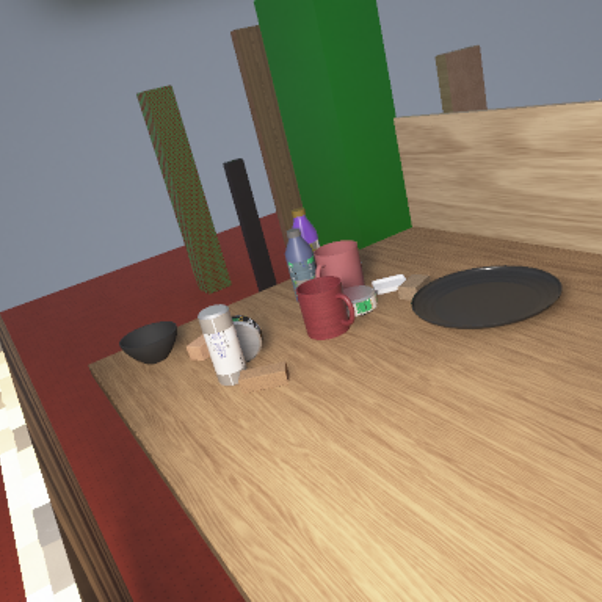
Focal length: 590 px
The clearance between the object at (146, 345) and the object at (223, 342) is 15.8 cm.
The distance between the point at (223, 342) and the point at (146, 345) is 22.2 cm.
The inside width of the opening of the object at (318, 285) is 8.2 cm.
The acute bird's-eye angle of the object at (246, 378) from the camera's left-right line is 1°.
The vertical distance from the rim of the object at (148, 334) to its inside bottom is 5.1 cm.
